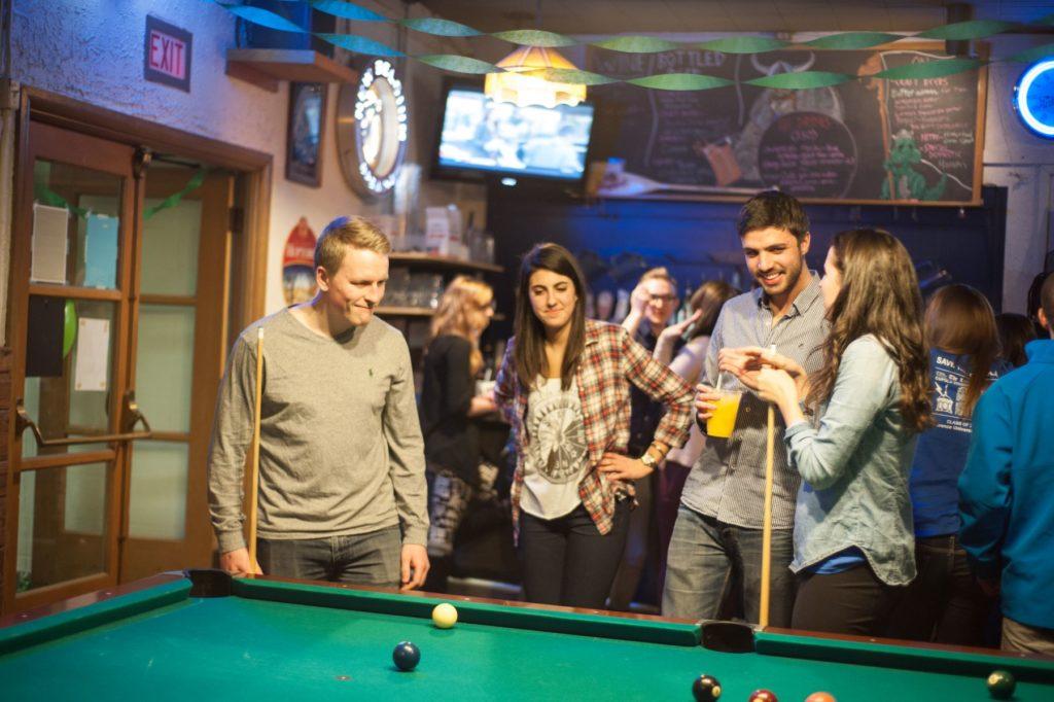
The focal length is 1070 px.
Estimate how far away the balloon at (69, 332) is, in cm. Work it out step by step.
Opposite edges: (70, 300), (68, 356)
Actual size ≈ 22.6 cm
Size in the image = sqrt((70 - 68)^2 + (356 - 300)^2) = 56 px
Depth = focal length * actual size / size in the image = 1070 * 22.6 / 56 = 431.8 cm
